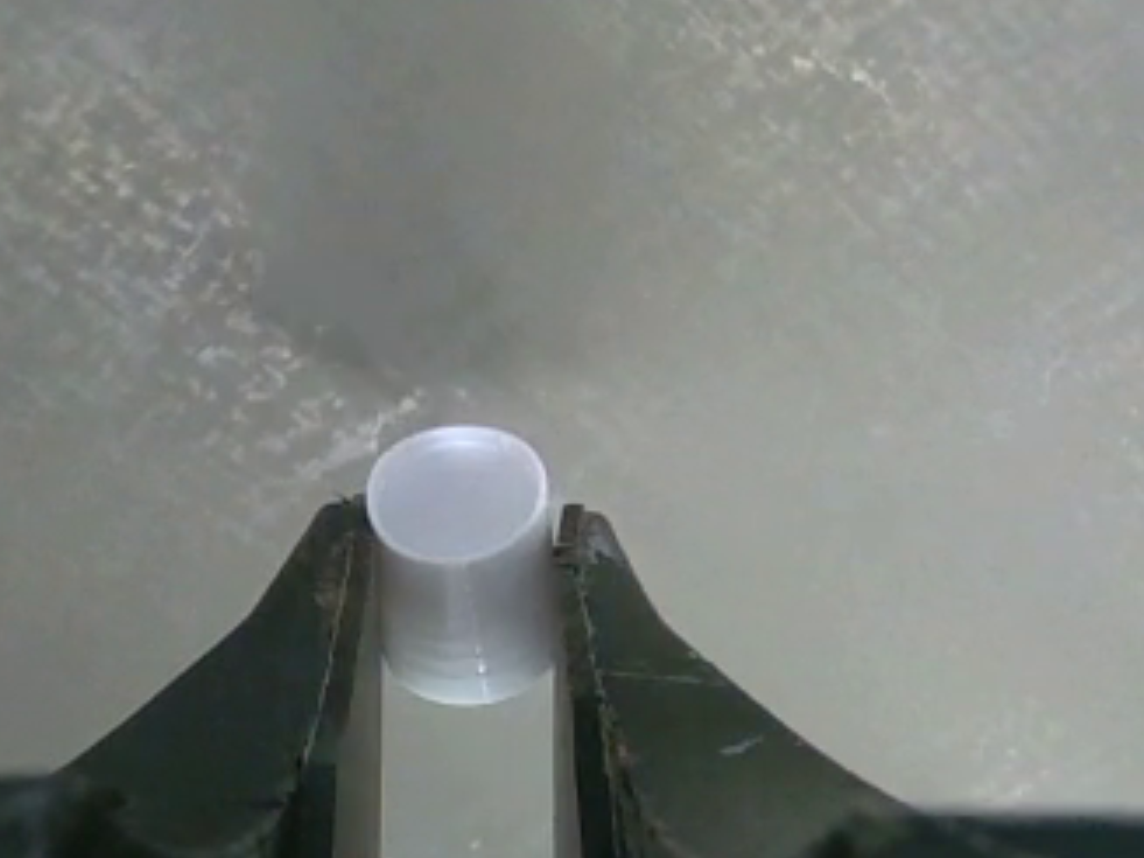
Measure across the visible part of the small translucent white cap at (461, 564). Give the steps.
Actual span ≈ 2.8 cm
Edge pixels: (454, 427), (469, 700)
Span in the image = sqrt((469 - 454)^2 + (700 - 427)^2) = 273 px
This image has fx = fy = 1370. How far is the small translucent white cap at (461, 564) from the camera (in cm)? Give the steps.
Distance from the camera = focal length * actual span / span in the image = 1370 * 2.8 / 273 = 14.1 cm
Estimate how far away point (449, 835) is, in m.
0.205
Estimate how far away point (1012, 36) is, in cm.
14.6
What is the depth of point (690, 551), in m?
0.180
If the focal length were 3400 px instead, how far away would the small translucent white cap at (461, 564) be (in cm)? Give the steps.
Distance from the camera = focal length * actual span / span in the image = 3400 * 2.8 / 273 = 34.9 cm
